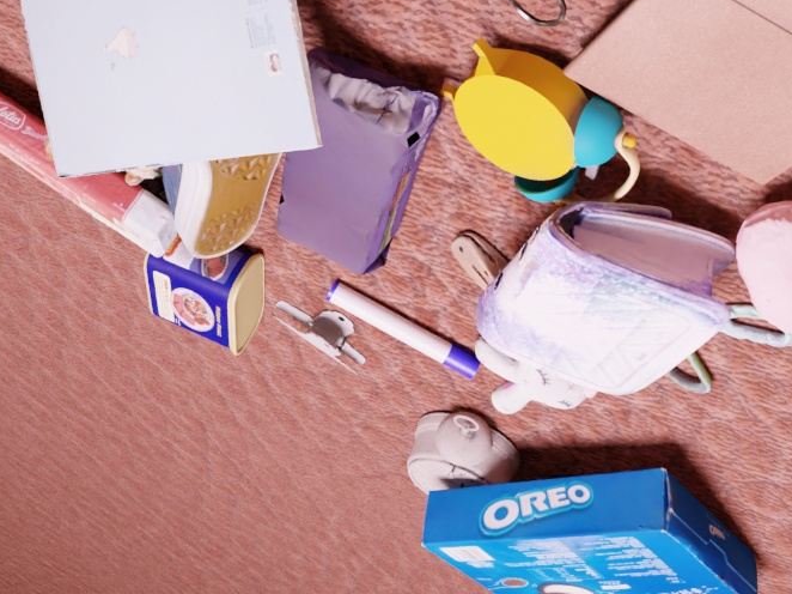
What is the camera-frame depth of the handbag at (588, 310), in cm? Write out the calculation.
Opposite edges: (476, 307), (727, 307)
Actual span across the view: about 16.8 cm
Apparent span = 727 - 476 = 251 px
Focal length: about 1100 px
Depth = focal length * actual span / apparent span = 1100 * 16.8 / 251 = 73.6 cm
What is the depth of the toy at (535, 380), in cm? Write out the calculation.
Opposite edges: (476, 341), (592, 397)
Actual span across the view: about 10.4 cm
Apparent span = sqrt((592 - 476)^2 + (397 - 341)^2) = 129 px
Depth = focal length * actual span / apparent span = 1100 * 10.4 / 129 = 88.7 cm
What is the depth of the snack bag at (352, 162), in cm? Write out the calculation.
Opposite edges: (380, 72), (317, 254)
Actual span across the view: about 13.6 cm
Apparent span = sqrt((380 - 317)^2 + (254 - 72)^2) = 193 px
Depth = focal length * actual span / apparent span = 1100 * 13.6 / 193 = 77.5 cm
